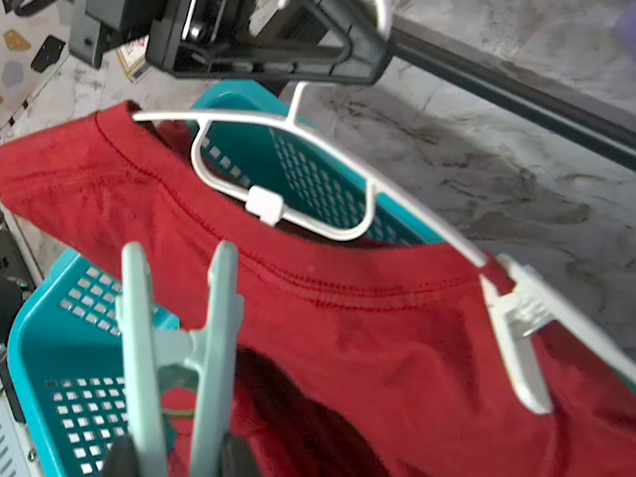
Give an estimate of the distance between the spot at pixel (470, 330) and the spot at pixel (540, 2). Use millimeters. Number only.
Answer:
291
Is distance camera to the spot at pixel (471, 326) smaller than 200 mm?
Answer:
no
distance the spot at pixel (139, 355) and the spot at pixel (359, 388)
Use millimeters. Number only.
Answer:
179
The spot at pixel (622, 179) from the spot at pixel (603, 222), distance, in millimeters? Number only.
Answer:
28
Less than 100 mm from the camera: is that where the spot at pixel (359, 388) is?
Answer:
no
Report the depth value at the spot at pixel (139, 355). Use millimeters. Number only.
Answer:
86
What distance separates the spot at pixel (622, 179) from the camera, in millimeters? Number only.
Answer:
378
